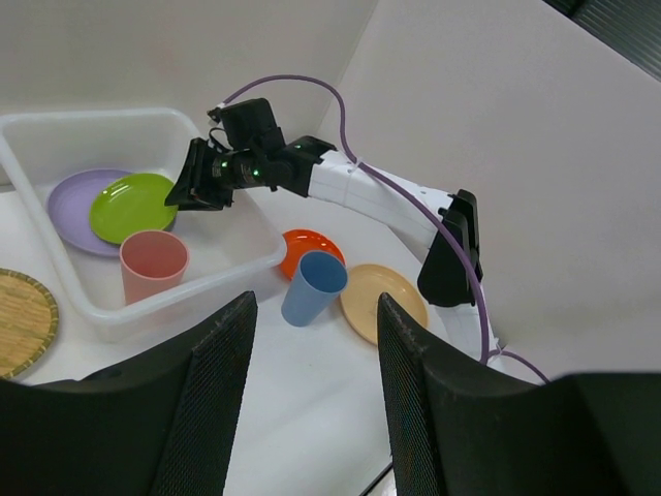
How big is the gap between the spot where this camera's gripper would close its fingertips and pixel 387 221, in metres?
0.37

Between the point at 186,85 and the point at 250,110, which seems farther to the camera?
the point at 186,85

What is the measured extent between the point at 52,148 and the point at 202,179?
27.4 cm

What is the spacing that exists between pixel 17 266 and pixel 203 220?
299 millimetres

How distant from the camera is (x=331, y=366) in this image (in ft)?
2.29

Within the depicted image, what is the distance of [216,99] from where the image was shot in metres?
0.82

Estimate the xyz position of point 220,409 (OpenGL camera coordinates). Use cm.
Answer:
(-2.8, -3.9, -10.1)

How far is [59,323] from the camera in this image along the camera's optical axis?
0.56 meters

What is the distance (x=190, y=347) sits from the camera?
0.09m

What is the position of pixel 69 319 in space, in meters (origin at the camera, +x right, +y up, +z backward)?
(-0.370, -0.096, -0.569)

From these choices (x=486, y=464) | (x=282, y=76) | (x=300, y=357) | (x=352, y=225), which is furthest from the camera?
(x=352, y=225)

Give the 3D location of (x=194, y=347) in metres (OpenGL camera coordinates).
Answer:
(-0.031, -0.022, -0.092)

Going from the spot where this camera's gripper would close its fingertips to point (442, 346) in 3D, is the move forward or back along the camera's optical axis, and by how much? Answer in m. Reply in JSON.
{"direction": "back", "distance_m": 0.055}

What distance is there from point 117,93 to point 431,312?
736 millimetres

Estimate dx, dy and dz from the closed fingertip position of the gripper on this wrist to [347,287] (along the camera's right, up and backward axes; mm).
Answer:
(40, -55, -667)

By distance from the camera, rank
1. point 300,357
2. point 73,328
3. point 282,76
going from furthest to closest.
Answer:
1. point 282,76
2. point 300,357
3. point 73,328

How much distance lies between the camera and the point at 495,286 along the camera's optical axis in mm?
894

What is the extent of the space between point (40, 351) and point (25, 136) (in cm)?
33.2

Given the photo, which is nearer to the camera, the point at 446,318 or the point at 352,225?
the point at 446,318

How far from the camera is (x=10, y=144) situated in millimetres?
594

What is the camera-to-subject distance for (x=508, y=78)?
2.468 ft

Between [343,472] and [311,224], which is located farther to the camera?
[311,224]

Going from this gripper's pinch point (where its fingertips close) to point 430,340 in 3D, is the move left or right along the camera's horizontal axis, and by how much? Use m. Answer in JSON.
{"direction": "right", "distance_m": 0.030}

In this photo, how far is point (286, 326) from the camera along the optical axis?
71.2 centimetres

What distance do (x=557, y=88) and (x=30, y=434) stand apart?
0.84m

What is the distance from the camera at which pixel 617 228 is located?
0.70 metres

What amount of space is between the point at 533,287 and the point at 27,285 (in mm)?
885
